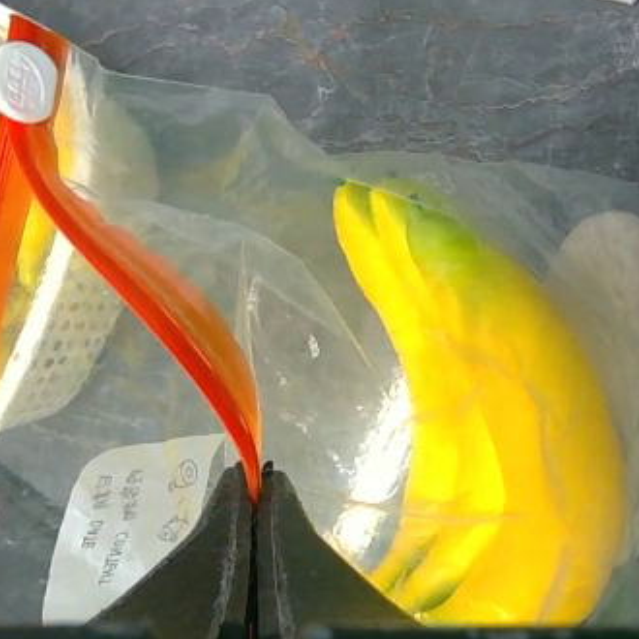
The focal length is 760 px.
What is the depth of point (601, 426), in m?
0.24
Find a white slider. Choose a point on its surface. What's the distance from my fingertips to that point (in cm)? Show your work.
Where the fingertips would meet: pixel (257, 487), depth: about 14.9 cm
White slider: pixel (16, 82), depth: about 15.3 cm
Forward = object depth - fingertip depth = 15.3 - 14.9 = 0.4 cm
Right of the fingertips: about -4.9 cm
Down from the fingertips: about -8.2 cm
Total distance = sqrt(forward^2 + right^2 + down^2) = sqrt(0.4^2 + (-4.9)^2 + (-8.2)^2) = 9.6 cm
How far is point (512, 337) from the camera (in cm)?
23.0
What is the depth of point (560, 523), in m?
0.23
